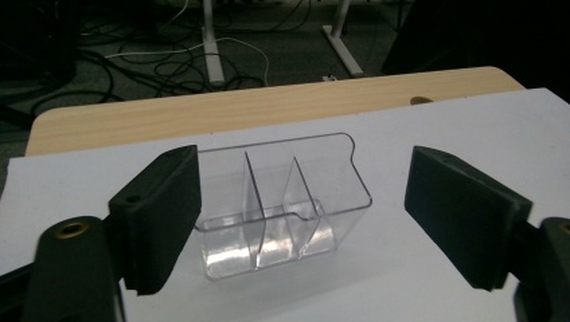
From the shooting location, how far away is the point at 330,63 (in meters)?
1.539

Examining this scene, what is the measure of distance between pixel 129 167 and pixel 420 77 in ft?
1.590

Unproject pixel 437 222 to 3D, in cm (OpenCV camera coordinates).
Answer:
(4.9, 1.9, 9.2)

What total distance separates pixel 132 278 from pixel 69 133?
35.6cm

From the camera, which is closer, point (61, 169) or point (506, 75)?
point (61, 169)

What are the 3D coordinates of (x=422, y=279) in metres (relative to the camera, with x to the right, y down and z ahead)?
(0.130, 0.112, 0.274)

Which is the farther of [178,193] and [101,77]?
[101,77]

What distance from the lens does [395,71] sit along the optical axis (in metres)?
1.438

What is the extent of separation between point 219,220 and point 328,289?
0.392ft

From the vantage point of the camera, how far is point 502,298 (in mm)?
273

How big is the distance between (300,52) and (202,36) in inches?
20.71

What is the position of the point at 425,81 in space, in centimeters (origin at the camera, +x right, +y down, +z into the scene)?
(24.8, -14.2, 51.4)

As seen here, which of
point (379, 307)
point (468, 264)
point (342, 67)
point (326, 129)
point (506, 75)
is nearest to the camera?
point (468, 264)

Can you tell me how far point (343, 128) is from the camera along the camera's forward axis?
385 mm

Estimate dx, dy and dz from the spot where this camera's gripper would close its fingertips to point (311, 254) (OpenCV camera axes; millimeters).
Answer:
(15, 86, 162)

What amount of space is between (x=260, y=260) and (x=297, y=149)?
10.8 cm

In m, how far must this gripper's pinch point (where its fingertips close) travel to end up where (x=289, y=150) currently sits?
0.122

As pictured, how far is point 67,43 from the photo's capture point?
1.216m

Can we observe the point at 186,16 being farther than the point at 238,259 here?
Yes

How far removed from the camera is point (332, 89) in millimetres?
465

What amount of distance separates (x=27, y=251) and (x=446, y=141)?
1.556 feet

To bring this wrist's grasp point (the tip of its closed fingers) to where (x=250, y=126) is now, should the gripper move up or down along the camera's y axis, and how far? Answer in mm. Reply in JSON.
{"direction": "up", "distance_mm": 48}

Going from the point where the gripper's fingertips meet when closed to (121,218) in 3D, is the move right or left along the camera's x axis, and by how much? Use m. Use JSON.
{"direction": "left", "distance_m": 0.048}

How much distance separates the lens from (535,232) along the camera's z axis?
68mm

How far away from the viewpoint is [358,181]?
229mm

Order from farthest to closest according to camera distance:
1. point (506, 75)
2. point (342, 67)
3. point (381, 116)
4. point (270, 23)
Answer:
point (270, 23) → point (342, 67) → point (506, 75) → point (381, 116)

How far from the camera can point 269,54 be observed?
1.516m
